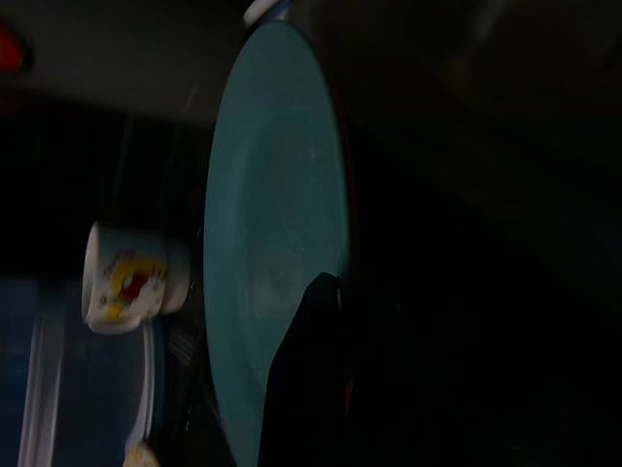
* **distance camera to the spot at pixel (170, 320):** 393 mm
* **closest to lens, the spot at pixel (178, 322) or the spot at pixel (289, 215):** the spot at pixel (289, 215)
* **farther from camera (the spot at pixel (59, 438) vs the spot at pixel (57, 30)):** the spot at pixel (59, 438)
* **depth to the spot at pixel (121, 413):** 386 mm
* **the spot at pixel (294, 258) distance from lens:** 167 mm
* **distance from the spot at pixel (59, 438) to the spot at pixel (170, 320):** 134 mm
